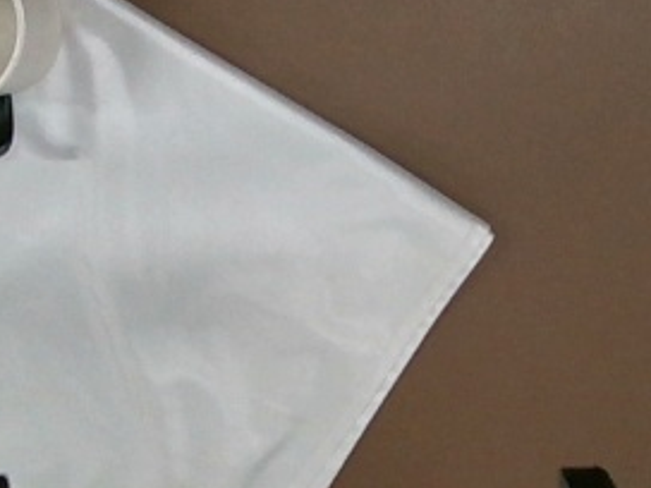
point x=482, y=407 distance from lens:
62.8 centimetres
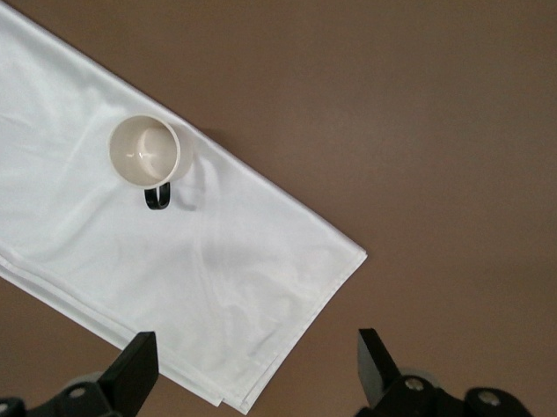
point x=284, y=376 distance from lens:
55.8 centimetres
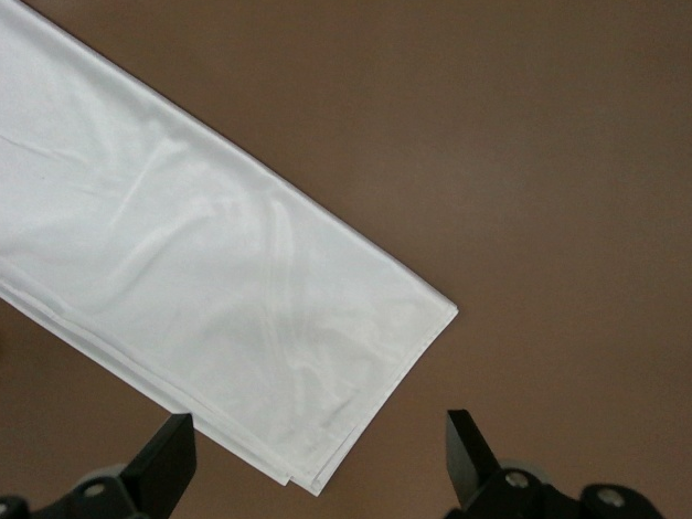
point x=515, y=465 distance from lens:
59.8 centimetres
